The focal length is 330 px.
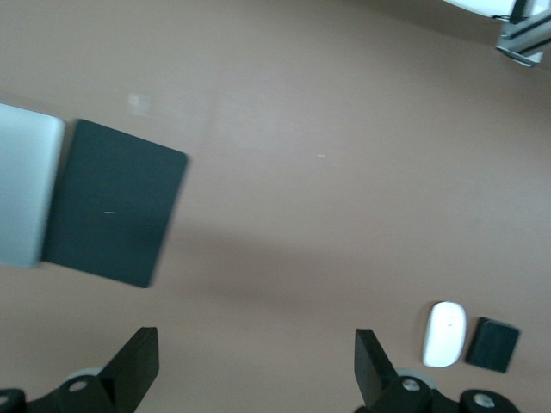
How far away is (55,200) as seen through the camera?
1.511 feet

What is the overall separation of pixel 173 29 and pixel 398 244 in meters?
0.46

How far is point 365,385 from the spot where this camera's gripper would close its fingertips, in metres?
0.06

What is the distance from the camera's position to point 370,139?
1.652 ft

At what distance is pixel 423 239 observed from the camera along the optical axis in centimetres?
53.5

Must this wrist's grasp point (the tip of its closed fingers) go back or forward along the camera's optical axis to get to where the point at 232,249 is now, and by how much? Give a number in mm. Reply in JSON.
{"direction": "forward", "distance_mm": 335}

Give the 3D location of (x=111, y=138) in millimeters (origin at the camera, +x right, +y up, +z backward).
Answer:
(-231, 99, -460)

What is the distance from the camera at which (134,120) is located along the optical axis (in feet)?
1.51

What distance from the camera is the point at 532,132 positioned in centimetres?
53.3

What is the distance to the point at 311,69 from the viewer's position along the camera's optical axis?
48.0cm

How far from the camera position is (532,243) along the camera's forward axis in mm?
559

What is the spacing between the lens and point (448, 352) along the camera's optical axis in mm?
549

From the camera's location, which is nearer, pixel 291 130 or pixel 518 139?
pixel 291 130

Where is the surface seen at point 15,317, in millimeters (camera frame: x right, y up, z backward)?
(-377, -154, -474)

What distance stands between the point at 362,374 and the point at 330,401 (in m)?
0.49

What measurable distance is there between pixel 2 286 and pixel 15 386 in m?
0.15

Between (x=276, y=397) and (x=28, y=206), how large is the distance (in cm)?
46.5

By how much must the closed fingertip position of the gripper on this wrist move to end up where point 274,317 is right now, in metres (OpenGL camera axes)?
(0.004, -0.106, -0.356)

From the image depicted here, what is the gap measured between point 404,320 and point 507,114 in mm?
369

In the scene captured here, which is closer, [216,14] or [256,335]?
[216,14]

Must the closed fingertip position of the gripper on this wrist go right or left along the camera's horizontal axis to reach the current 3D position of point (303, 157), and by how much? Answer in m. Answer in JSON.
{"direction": "right", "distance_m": 0.048}

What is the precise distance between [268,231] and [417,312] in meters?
0.29

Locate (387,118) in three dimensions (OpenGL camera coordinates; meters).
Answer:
(0.166, 0.139, -0.502)

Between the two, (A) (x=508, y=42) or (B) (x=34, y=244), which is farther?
(A) (x=508, y=42)

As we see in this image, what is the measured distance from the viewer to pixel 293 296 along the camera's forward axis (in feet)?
1.71
